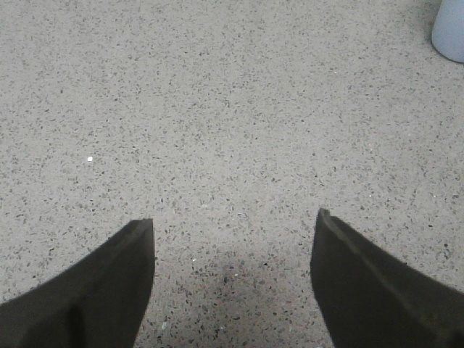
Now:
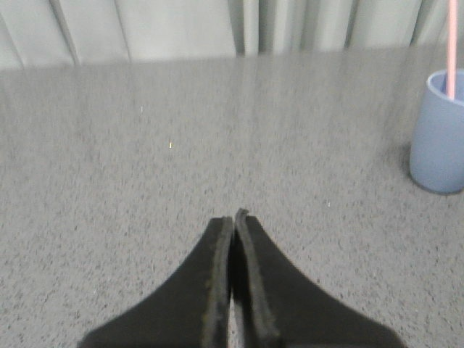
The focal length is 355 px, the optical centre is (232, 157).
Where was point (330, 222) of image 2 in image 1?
[334, 93]
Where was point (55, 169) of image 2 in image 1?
[29, 19]
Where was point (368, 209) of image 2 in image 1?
[377, 78]
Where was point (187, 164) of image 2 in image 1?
[180, 19]
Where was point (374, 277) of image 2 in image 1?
[370, 151]
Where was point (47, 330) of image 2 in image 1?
[47, 193]
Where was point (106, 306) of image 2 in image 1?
[103, 172]
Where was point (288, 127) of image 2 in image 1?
out of view
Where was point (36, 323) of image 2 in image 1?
[36, 187]
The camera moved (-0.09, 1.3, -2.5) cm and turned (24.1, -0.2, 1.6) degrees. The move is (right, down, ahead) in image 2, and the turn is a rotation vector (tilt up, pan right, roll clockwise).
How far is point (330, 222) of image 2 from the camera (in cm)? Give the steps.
Match in image 1: (334, 93)
Lens distortion: small
Without the rotation = (334, 93) rotated by (-24.1, 0.2, -1.6) degrees = (337, 242)
Parallax in y = 242 − 222 = 20 px
Pixels from centre = 242 − 157 = 85 px
Depth = (focal length × move down − pixels from centre × move ahead) ÷ parallax = (355 × 1.3 − 85 × (-2.5)) ÷ 20 = (461.5 − (-212.5)) ÷ 20 = 674 ÷ 20 = 33.7 cm
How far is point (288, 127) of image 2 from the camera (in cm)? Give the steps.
Match in image 1: out of view, so can't triangulate
Depth by eye ≈ 47.3 cm
